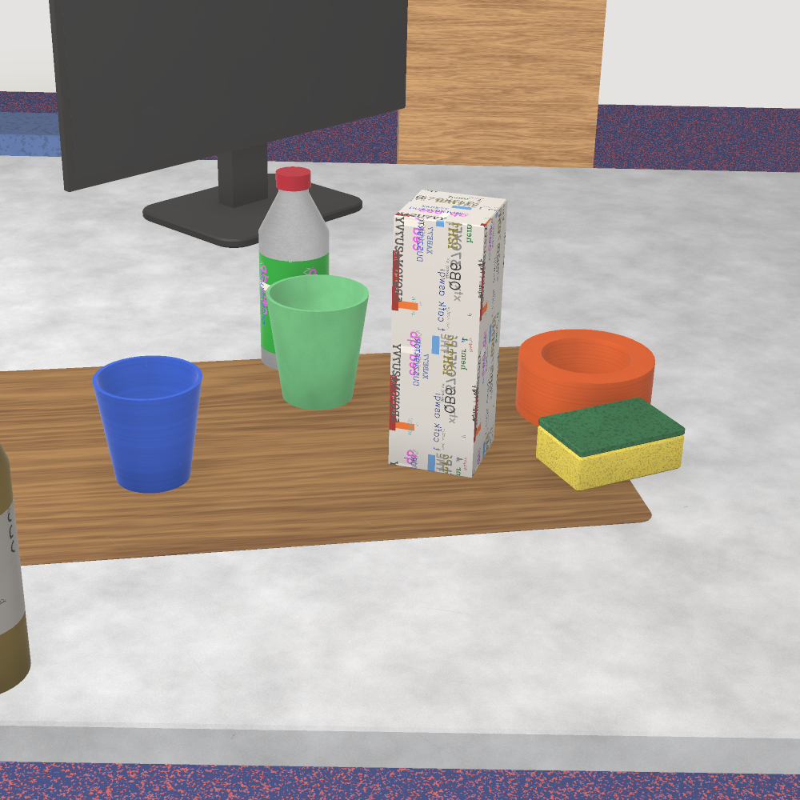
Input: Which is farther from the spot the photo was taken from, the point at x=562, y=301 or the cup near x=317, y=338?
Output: the point at x=562, y=301
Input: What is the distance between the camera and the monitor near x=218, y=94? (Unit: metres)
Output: 1.56 m
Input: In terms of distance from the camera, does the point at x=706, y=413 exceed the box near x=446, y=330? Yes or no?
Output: yes
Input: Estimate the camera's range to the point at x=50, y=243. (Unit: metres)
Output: 1.55 m
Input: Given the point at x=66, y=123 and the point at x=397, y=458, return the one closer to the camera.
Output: the point at x=397, y=458
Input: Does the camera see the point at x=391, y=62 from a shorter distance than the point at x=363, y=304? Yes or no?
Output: no
